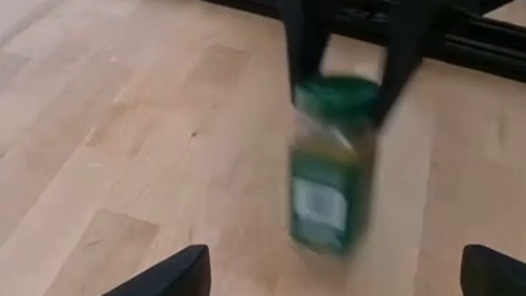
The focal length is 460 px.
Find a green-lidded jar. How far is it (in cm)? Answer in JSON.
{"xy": [332, 150], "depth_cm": 24.2}
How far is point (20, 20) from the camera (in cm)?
46.0
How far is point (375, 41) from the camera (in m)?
0.493
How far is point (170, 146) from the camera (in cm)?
38.0
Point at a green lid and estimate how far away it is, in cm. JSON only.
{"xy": [335, 97], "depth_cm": 23.2}
